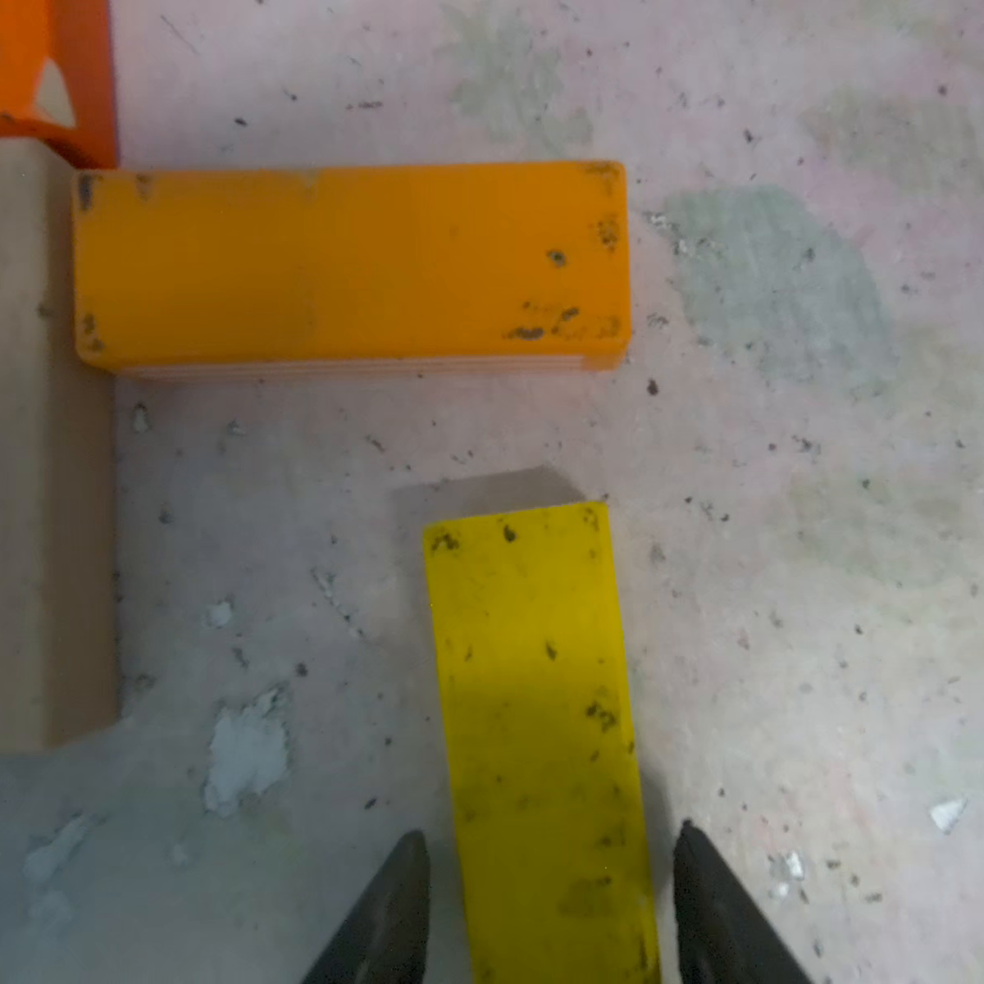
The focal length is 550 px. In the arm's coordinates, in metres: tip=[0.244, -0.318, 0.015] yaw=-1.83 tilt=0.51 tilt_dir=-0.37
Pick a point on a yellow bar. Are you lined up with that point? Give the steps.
Yellow bar: at (539, 681)
Where the gripper would land: (551, 837)
Offset right in the picture ≈ -0.003 m
Offset up in the picture ≈ 0.028 m
Picture right, in the arm's axes = (cos(yaw), sin(yaw)) = (cos(-1.83), sin(-1.83)) = (-0.256, -0.967)
Picture up, in the arm's axes = (-sin(yaw), cos(yaw)) = (0.967, -0.256)
Move = offset right × picture right + offset up × picture up = -0.003 × (-0.256, -0.967) + 0.028 × (0.967, -0.256) = (0.028, -0.004) m
Target = tip + move = (0.244, -0.318) + (0.028, -0.004) = (0.272, -0.322) m
Distance to move = √(0.028² + (-0.004)²) = 0.028 m
Lined up (within 0.02 m)? 0.028 ≥ 0.02, so no
